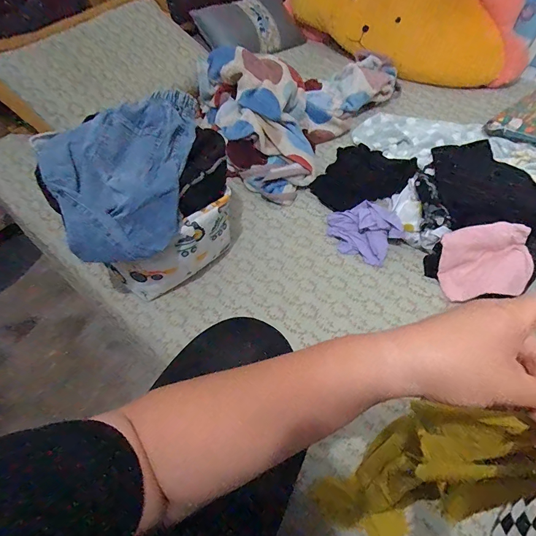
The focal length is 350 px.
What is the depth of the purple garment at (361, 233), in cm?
96.1
